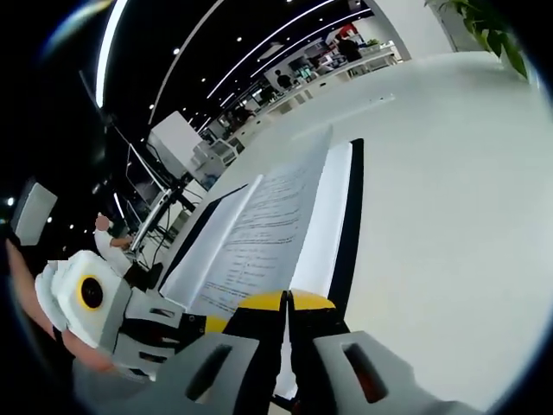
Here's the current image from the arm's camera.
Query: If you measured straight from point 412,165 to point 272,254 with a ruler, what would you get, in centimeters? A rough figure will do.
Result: 17 cm
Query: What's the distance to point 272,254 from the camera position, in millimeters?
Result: Its depth is about 181 mm.
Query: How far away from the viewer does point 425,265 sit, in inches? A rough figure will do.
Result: 3 in.
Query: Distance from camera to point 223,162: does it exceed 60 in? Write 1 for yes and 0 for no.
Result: 1
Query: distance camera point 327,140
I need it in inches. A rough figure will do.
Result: Somewhere near 12 in.
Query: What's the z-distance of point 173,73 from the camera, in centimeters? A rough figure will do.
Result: The camera is 238 cm from point 173,73.
